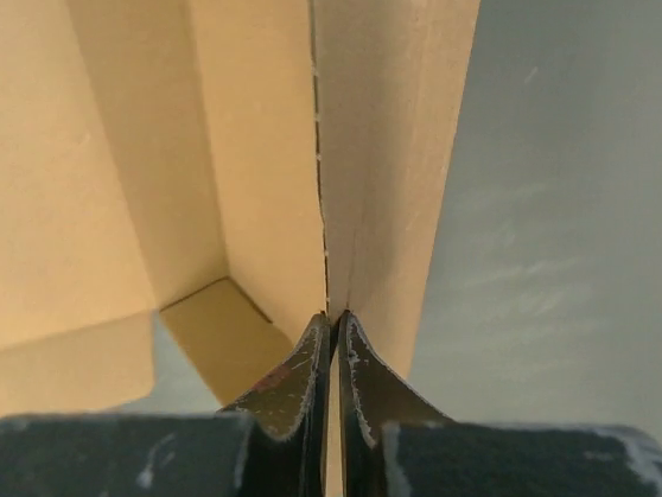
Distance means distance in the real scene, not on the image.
Can you estimate how far pixel (530,243) is from pixel (622,318)? Roughly is fine.
~0.10 meters.
Looking at this photo, what's the depth of pixel (431,272)? Roughly is fine.
~0.40 meters.
Estimate the real-world distance between pixel (597,75) and pixel (444,237). Roughly is fine.
~0.17 meters.
I'd like to know the distance between pixel (659,6) and pixel (61,128). Roughly is fine.
~0.41 meters.
Depth to pixel (61,128), please. Roughly is fine.
~0.22 meters.
What's the distance to pixel (444,237) from the camera position? Roughly is fine.
~0.39 meters.
Find the distance between pixel (622,318) and the camera. Roughly is fine.
~0.37 meters.
distance from camera to pixel (597,75)? Roughly is fine.
~0.35 meters.
